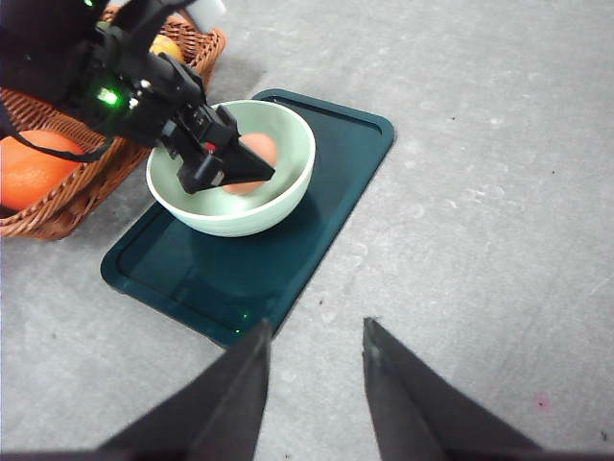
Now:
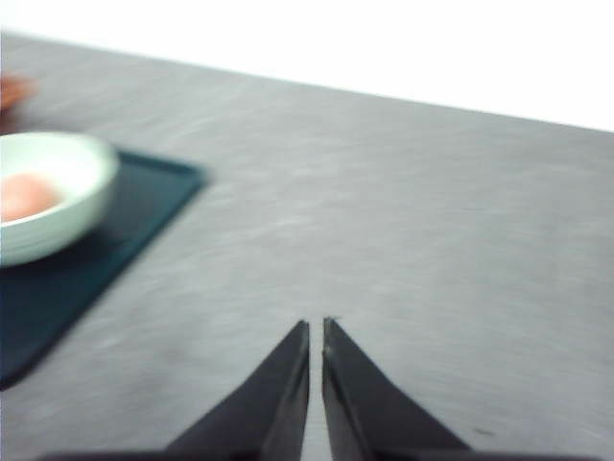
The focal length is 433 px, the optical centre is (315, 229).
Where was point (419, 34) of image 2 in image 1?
out of view
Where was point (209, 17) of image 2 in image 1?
out of view
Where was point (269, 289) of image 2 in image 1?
[469, 275]
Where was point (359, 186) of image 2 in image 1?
[570, 142]
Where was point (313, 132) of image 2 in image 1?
[514, 59]
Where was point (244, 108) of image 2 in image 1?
[431, 26]
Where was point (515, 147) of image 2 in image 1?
out of view
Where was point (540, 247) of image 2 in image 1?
out of view
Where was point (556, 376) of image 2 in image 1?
out of view
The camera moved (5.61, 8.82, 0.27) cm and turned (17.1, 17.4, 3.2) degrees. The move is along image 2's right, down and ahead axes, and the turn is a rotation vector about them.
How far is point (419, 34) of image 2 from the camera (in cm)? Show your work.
Match in image 1: out of view, so can't triangulate
Depth ≈ 63.1 cm
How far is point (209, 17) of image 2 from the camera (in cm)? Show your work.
Match in image 1: out of view, so can't triangulate
Depth ≈ 68.5 cm
